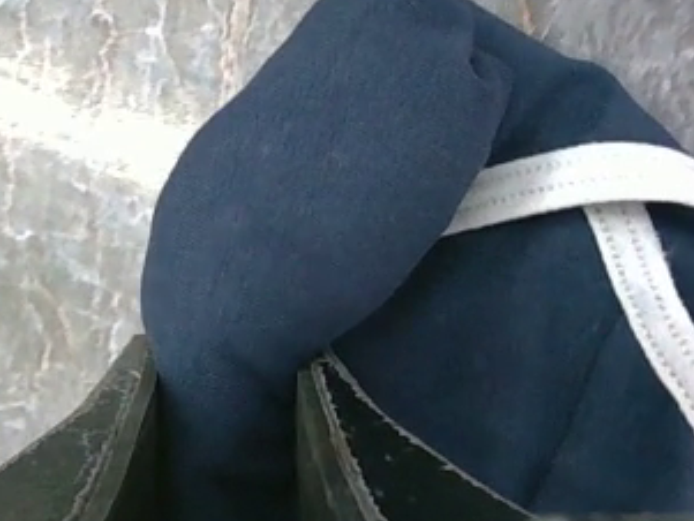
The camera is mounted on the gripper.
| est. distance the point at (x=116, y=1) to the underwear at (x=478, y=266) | 7.4 centimetres |
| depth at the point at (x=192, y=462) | 12.2 centimetres |
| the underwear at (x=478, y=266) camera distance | 14.3 centimetres |
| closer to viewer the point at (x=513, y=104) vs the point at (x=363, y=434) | the point at (x=363, y=434) |
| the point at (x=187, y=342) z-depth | 12.1 centimetres |
